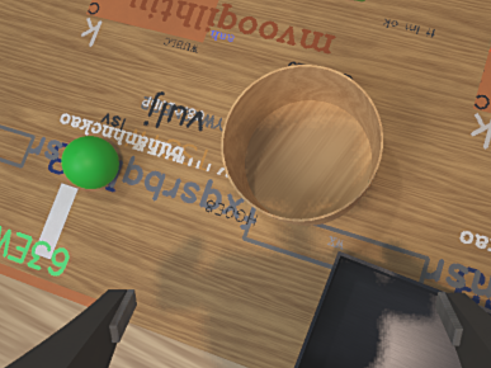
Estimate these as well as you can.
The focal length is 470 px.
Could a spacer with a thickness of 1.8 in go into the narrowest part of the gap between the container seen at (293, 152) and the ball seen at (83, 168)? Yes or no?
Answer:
yes
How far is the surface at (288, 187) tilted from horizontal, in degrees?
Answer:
approximately 0 deg
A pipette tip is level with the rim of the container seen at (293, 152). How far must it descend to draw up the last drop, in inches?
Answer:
approximately 1.9 in
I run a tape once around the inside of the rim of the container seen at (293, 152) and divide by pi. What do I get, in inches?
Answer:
approximately 4.0 in
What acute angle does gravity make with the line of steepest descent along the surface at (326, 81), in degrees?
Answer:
approximately 4 deg
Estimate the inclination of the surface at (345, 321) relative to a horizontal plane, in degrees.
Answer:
approximately 0 deg
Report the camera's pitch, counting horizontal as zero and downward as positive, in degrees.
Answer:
approximately 72 deg
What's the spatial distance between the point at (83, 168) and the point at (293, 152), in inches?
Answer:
approximately 5.9 in
